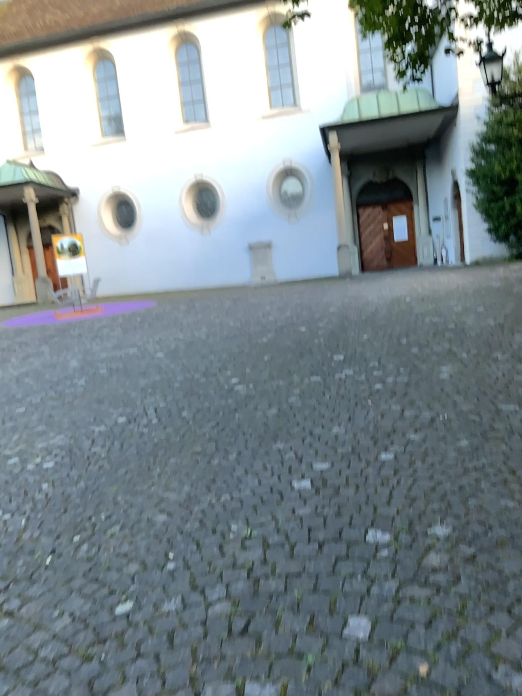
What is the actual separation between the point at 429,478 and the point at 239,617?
1330 mm

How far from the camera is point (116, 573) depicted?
8.13 feet

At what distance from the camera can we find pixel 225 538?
8.73 feet

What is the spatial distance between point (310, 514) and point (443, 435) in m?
1.19

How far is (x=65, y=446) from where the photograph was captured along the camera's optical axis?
4.37 meters

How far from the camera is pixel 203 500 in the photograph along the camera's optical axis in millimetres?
3115

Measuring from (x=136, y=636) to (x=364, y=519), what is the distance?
1.12 m

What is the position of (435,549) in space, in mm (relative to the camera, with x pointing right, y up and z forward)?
(698, -832, 2320)

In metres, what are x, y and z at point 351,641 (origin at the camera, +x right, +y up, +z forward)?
(0.29, -0.97, 1.87)

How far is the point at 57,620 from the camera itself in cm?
220

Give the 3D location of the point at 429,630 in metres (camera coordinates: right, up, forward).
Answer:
(0.54, -0.93, 1.86)

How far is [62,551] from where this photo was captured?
108 inches

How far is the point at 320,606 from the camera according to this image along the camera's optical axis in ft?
6.78

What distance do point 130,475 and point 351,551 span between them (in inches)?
66.3

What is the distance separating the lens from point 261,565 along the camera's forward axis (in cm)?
239

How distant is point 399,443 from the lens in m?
3.55

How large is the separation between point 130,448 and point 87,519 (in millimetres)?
1093
